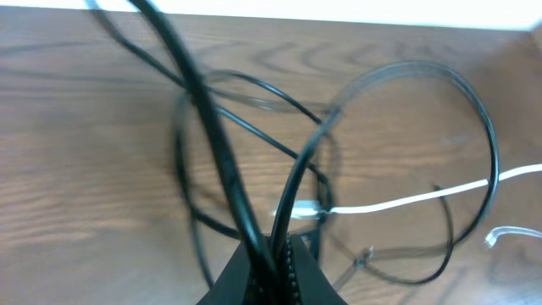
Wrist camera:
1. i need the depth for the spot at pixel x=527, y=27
82.5 cm
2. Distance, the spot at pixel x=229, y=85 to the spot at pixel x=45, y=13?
29.0 cm
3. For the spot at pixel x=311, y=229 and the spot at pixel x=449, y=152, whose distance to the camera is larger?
the spot at pixel x=449, y=152
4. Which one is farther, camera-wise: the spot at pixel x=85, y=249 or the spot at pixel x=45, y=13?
the spot at pixel x=45, y=13
